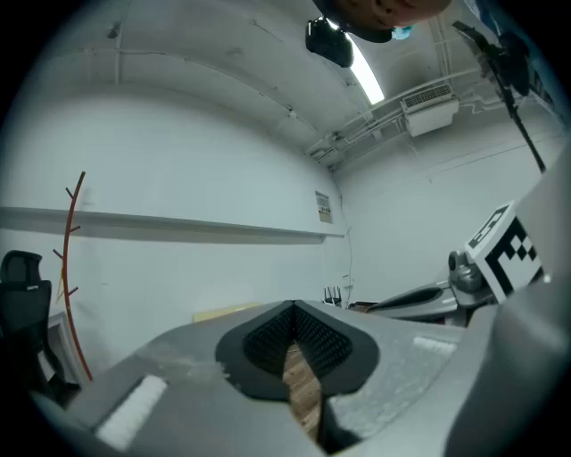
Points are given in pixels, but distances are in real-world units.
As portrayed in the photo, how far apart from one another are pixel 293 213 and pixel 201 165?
3.707 ft

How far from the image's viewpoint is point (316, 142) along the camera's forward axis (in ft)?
6.727

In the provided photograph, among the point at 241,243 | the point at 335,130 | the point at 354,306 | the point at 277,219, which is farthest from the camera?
the point at 354,306

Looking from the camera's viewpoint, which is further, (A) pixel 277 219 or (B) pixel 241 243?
(A) pixel 277 219

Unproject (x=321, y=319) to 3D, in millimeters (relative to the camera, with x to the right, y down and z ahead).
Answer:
(21, 56, 75)

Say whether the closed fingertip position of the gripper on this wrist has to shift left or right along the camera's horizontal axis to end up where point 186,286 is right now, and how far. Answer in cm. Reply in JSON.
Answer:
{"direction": "left", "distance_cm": 82.5}

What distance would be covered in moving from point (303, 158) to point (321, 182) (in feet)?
1.774

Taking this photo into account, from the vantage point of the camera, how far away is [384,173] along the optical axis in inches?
79.09

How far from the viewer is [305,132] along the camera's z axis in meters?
1.898

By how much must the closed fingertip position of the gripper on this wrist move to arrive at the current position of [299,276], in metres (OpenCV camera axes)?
(0.145, 0.552, 1.610)

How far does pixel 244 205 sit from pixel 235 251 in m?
0.447

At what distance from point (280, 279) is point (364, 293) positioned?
1739mm

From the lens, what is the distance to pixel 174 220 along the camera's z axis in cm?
88.2

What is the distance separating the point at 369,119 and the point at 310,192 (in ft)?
5.458

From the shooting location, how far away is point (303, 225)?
1.757m

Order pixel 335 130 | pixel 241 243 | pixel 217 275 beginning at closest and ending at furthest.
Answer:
pixel 217 275 → pixel 241 243 → pixel 335 130

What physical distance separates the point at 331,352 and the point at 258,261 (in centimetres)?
139.3

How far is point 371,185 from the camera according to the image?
7.174 ft

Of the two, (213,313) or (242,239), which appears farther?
(242,239)

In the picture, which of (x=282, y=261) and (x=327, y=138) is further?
(x=327, y=138)

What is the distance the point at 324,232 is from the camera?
2045mm

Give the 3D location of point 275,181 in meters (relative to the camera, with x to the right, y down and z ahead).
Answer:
(-0.152, -0.598, 1.588)

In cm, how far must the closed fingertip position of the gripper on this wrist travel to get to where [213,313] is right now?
114.0

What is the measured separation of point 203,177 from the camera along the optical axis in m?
1.030

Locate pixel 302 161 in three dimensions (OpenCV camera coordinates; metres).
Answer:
(0.256, -1.169, 2.114)

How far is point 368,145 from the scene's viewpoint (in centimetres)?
214.5

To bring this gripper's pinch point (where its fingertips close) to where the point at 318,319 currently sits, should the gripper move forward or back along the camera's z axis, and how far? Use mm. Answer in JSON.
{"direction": "back", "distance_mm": 34}
